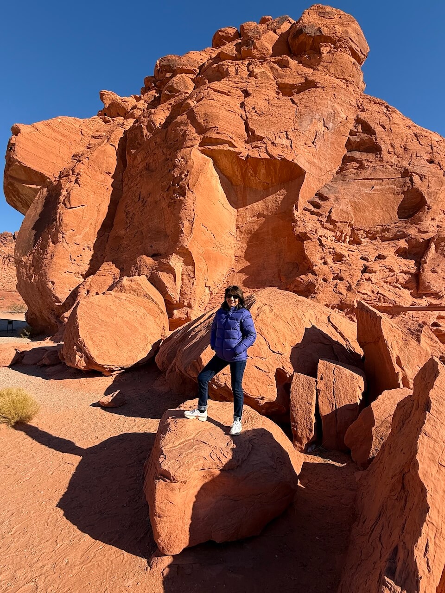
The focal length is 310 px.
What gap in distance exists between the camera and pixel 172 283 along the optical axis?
992 cm

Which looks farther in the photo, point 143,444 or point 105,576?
point 143,444

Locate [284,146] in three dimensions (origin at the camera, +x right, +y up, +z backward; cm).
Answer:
(212, 514, -1080)

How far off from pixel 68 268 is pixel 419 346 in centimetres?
1204

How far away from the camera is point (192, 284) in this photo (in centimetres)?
1012

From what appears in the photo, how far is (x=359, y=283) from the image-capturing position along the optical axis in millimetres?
9078

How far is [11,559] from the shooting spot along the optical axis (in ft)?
9.96

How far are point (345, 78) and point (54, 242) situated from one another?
13.0 meters

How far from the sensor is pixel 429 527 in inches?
75.5

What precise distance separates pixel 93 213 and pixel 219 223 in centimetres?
587

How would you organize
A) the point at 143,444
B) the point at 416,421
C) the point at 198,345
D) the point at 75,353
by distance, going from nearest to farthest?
1. the point at 416,421
2. the point at 143,444
3. the point at 198,345
4. the point at 75,353

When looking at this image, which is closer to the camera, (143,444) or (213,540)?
(213,540)

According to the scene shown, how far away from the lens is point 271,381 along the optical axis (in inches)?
214

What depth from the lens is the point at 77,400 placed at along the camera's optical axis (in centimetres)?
682

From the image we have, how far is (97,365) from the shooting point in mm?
7715

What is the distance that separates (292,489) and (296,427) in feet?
4.74

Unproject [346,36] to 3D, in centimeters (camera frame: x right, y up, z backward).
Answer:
(483, 1010, -1223)

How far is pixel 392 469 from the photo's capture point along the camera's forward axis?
2.77 m

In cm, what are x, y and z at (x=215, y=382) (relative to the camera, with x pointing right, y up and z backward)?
(-12, -145, -531)

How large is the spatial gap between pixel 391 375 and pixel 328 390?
1.00 meters

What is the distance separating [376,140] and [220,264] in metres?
6.98

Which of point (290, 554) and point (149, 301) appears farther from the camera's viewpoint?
point (149, 301)

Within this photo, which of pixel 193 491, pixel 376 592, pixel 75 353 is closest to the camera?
pixel 376 592
